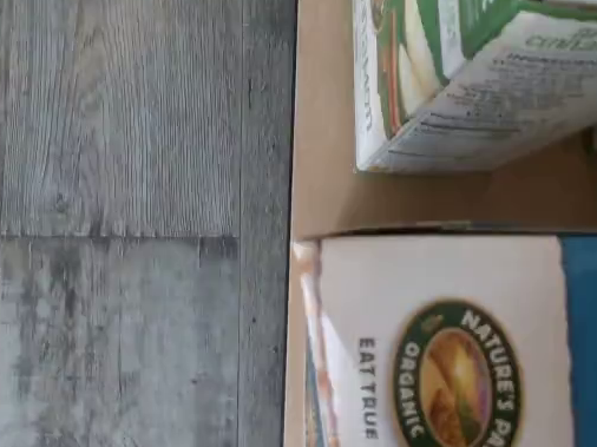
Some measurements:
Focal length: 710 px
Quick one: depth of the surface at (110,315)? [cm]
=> 39.9 cm
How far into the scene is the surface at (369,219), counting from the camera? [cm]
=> 32.8 cm
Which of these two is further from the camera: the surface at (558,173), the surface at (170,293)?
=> The surface at (170,293)
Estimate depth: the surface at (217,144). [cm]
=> 41.1 cm
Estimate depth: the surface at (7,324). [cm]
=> 39.7 cm
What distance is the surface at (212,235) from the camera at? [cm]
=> 40.6 cm
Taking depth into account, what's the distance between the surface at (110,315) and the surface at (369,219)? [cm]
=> 16.4 cm
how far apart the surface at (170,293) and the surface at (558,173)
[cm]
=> 21.5 cm
